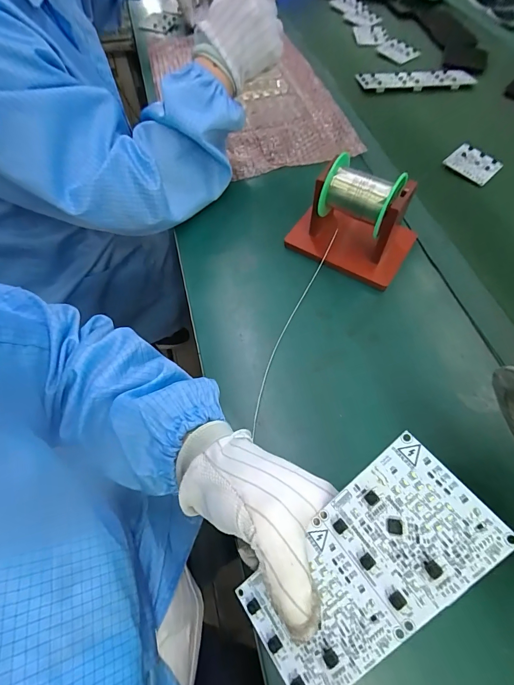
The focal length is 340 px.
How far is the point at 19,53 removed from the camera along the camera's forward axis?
12.51 inches

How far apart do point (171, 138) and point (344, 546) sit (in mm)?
451

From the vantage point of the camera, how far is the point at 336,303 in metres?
0.400

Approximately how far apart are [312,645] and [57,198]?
17.46 inches

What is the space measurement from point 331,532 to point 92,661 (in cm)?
14.3

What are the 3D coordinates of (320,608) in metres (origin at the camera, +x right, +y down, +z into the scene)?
(0.034, 0.141, 0.183)

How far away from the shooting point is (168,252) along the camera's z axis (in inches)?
25.77

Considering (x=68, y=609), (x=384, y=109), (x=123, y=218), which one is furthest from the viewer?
(x=384, y=109)

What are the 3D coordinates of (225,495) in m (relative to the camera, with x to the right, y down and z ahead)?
(-0.018, 0.088, 0.198)

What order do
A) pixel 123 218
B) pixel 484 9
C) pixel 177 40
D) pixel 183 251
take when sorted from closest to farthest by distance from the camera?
1. pixel 123 218
2. pixel 183 251
3. pixel 177 40
4. pixel 484 9

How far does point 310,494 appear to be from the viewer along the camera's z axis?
203 mm

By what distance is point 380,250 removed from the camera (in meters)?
0.399

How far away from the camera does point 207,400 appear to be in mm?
266

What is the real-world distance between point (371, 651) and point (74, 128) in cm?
48.2

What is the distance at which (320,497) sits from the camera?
20.4 centimetres

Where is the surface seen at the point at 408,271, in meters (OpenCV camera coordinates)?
(0.182, -0.085, 0.412)

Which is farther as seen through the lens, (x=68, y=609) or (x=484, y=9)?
(x=484, y=9)

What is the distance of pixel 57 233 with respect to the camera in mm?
541

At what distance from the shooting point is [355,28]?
742 mm

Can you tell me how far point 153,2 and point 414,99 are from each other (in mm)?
610

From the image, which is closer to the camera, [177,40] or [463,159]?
[463,159]

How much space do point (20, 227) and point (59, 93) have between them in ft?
0.799

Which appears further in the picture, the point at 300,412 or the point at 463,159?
the point at 463,159
